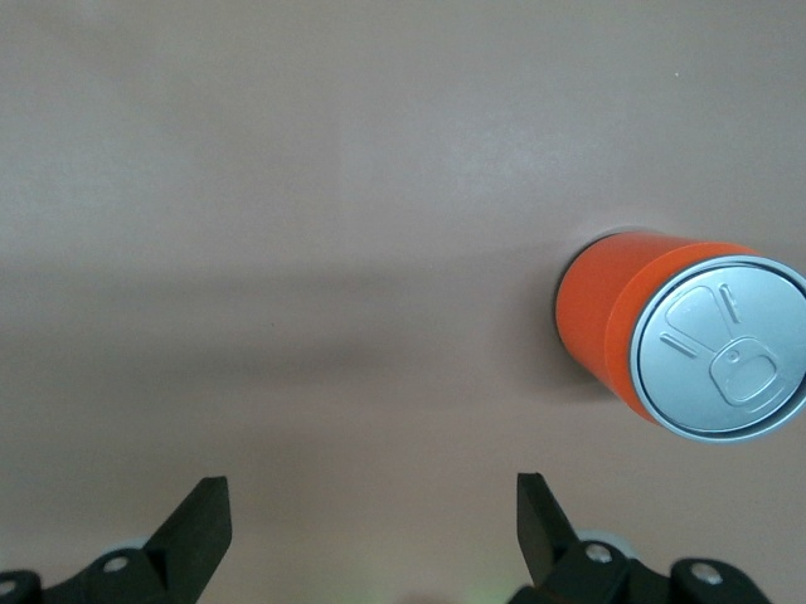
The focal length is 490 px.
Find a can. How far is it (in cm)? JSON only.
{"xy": [689, 326], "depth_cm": 40.4}
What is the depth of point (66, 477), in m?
0.675
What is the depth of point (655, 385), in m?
0.416
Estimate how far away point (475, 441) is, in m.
0.647
